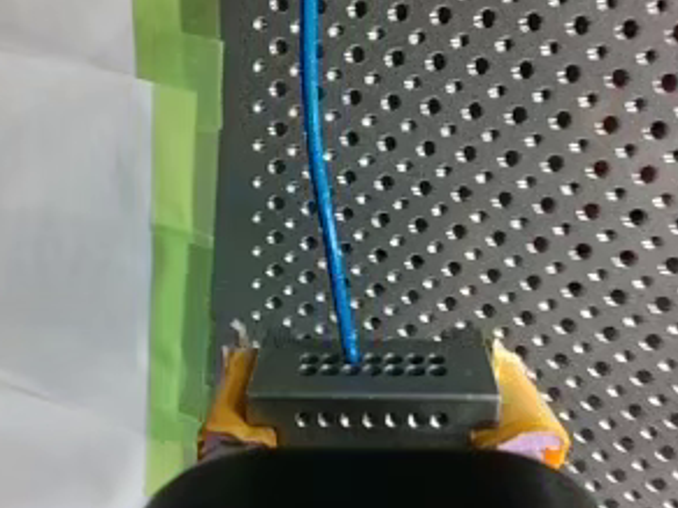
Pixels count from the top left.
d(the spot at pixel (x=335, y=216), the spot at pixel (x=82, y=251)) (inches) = 7.0
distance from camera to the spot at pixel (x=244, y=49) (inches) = 14.1
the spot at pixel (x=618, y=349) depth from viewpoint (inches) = 13.5
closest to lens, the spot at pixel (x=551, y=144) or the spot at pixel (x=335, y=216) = spot at pixel (x=551, y=144)
